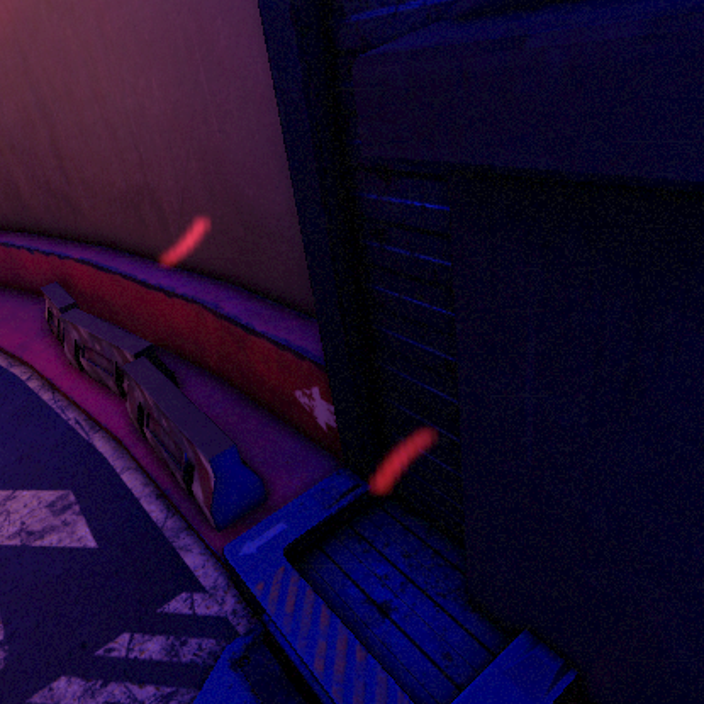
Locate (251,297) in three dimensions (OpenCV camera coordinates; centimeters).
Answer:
(-133, -71, 690)

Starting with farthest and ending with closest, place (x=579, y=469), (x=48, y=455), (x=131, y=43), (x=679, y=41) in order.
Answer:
(x=48, y=455) → (x=131, y=43) → (x=579, y=469) → (x=679, y=41)

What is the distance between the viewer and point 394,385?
4562 mm

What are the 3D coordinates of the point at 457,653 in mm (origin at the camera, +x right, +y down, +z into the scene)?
(721, 2170, 4133)

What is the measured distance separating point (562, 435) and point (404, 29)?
2.29 m

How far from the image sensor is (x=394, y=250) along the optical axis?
381 cm

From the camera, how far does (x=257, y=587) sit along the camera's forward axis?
443 cm

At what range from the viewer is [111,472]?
6469mm

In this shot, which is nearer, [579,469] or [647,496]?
[647,496]

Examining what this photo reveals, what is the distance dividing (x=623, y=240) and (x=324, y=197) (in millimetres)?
2089

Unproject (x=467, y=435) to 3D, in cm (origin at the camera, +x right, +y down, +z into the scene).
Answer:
(69, 51, 352)

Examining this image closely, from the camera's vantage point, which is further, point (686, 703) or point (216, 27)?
point (216, 27)

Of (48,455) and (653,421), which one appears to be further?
(48,455)

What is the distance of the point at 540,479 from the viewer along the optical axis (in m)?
3.20

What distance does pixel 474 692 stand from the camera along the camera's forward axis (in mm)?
3678

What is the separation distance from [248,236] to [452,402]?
140 inches

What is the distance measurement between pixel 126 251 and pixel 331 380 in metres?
6.17

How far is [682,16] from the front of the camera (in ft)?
5.07

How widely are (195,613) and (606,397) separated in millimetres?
3946

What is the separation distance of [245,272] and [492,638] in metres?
4.79

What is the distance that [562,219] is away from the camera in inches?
93.4

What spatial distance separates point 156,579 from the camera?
16.8 feet

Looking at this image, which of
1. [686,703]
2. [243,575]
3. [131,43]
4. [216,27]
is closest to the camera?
[686,703]
